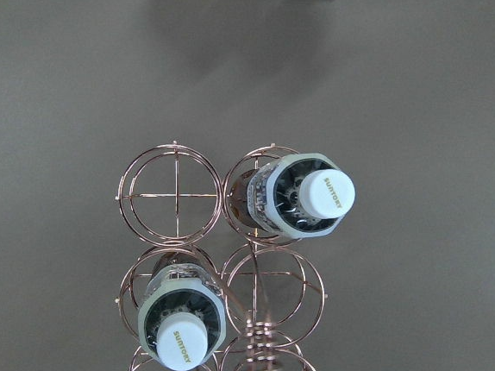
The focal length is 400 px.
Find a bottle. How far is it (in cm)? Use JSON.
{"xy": [186, 338], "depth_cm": 25.2}
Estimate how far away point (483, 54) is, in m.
0.492
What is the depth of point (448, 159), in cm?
49.6
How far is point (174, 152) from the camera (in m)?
0.512
